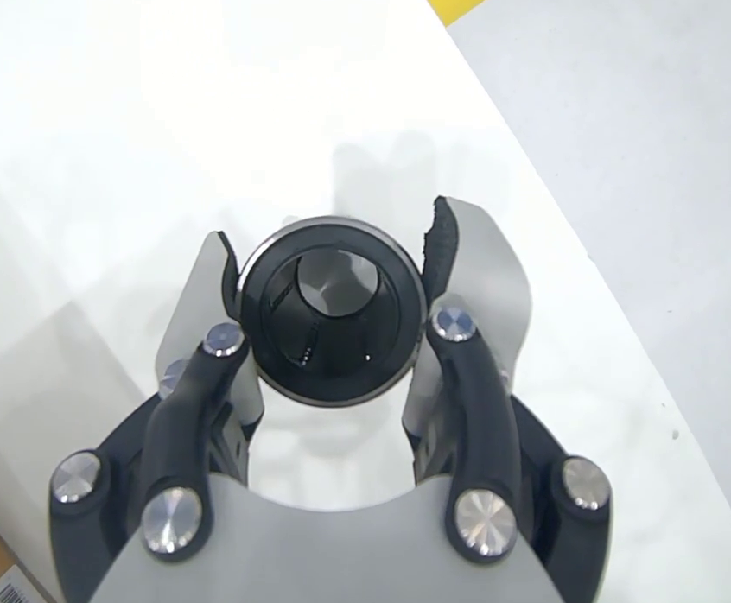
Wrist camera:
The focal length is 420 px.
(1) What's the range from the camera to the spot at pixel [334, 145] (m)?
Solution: 0.161
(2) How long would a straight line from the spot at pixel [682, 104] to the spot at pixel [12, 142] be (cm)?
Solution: 92.3
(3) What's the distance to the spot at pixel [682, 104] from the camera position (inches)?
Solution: 26.5
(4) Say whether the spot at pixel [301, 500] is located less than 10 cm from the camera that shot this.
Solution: No
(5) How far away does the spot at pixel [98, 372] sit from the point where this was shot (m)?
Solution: 0.199
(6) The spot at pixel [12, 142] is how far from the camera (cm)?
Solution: 16.9
